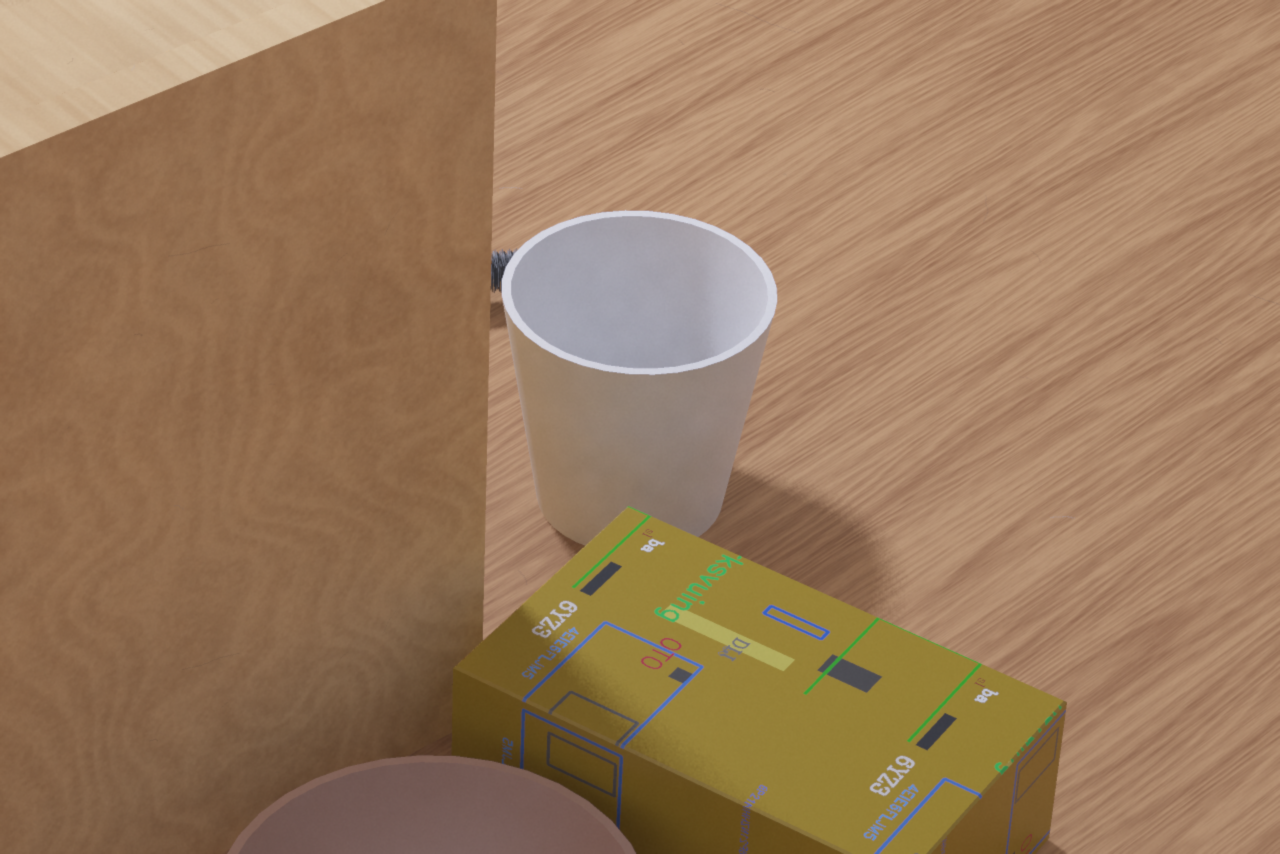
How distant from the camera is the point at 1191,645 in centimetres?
144.9

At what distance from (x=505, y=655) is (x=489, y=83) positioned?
0.619 feet

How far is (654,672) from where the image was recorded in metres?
1.339

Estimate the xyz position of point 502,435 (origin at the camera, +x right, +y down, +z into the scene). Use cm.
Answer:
(-4.8, 0.3, 152.2)

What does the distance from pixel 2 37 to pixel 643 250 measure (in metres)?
0.346

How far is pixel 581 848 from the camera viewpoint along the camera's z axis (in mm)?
1319

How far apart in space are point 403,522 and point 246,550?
0.201 feet

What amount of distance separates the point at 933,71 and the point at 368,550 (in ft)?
1.532

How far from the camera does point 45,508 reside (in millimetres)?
1222

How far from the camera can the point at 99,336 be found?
3.944 ft

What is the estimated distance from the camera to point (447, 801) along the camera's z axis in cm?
133.4

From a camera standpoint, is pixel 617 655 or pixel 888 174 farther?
pixel 888 174

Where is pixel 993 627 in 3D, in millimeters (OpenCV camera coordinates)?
(117, 66, 1452)

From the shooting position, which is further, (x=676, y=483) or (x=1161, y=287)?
(x=1161, y=287)

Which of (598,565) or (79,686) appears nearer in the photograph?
(79,686)

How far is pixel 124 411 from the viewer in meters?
1.224

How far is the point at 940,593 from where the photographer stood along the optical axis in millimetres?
1465
